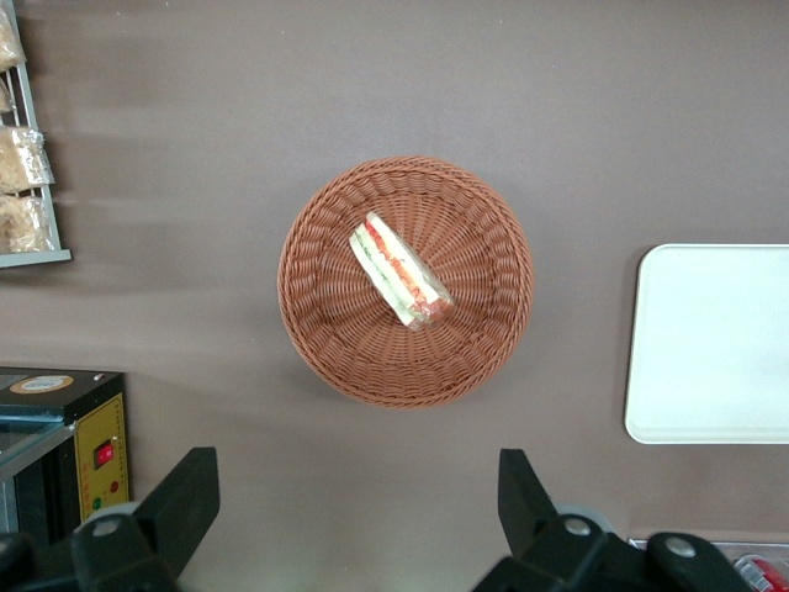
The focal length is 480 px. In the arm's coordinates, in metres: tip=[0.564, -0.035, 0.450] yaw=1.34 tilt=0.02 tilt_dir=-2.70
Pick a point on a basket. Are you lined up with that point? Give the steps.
Basket: at (322, 334)
Spot straight below the gripper: (388, 304)
Error right in the picture ≈ -0.085 m
Error up in the picture ≈ -0.051 m
Picture right, in the arm's axes = (cos(yaw), sin(yaw)) = (cos(1.34), sin(1.34)) = (0.229, 0.973)
Picture up, in the arm's axes = (-sin(yaw), cos(yaw)) = (-0.973, 0.229)
Move = error right × picture right + error up × picture up = -0.085 × (0.229, 0.973) + (-0.051) × (-0.973, 0.229) = (0.030, -0.094) m
Goal = tip + move = (0.564, -0.035) + (0.030, -0.094) = (0.594, -0.129) m
Distance to move = √(0.030² + (-0.094)²) = 0.099 m
Lined up (within 0.02 m)? 0.099 ≥ 0.02, so no
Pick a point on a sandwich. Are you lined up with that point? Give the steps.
Sandwich: at (397, 273)
Spot straight below the gripper: (388, 304)
Error right in the picture ≈ 0.010 m
Error up in the picture ≈ 0.031 m
Picture right, in the arm's axes = (cos(yaw), sin(yaw)) = (cos(1.34), sin(1.34)) = (0.229, 0.973)
Picture up, in the arm's axes = (-sin(yaw), cos(yaw)) = (-0.973, 0.229)
Move = error right × picture right + error up × picture up = 0.010 × (0.229, 0.973) + 0.031 × (-0.973, 0.229) = (-0.028, 0.017) m
Goal = tip + move = (0.564, -0.035) + (-0.028, 0.017) = (0.536, -0.018) m
Distance to move = √((-0.028)² + 0.017²) = 0.033 m
Lined up (within 0.02 m)? 0.033 ≥ 0.02, so no
